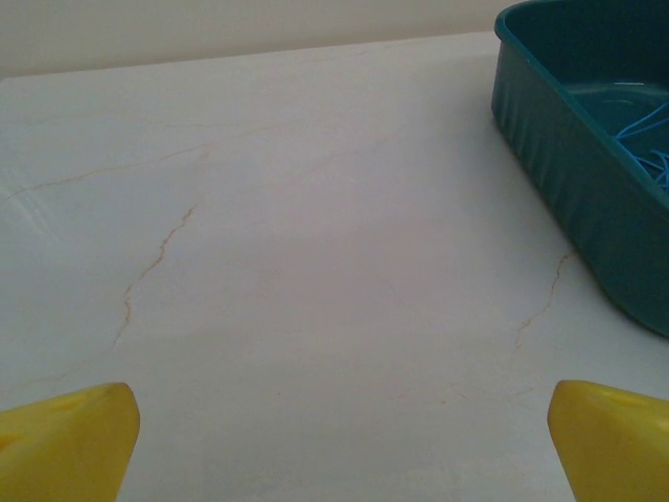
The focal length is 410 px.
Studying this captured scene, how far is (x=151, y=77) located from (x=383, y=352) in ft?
1.103

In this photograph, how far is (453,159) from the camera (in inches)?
10.53

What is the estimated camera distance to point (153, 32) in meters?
0.381

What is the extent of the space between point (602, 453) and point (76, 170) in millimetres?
319

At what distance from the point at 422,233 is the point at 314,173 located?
84 mm

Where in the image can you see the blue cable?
(641,128)

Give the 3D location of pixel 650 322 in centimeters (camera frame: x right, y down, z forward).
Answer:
(13.2, 3.0, 17.0)

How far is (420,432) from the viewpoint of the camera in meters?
0.155

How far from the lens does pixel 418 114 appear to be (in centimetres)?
30.6

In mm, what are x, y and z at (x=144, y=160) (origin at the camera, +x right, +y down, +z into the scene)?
(-132, -62, 284)

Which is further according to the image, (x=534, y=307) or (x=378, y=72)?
(x=378, y=72)

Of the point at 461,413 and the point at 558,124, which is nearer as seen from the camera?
the point at 461,413

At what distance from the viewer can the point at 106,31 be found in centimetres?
37.5

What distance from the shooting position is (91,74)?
38.2 cm

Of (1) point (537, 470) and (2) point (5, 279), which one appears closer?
(1) point (537, 470)

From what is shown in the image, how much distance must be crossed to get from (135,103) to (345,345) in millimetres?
286

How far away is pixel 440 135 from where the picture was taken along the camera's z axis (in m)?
0.287

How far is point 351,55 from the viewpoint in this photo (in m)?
0.381
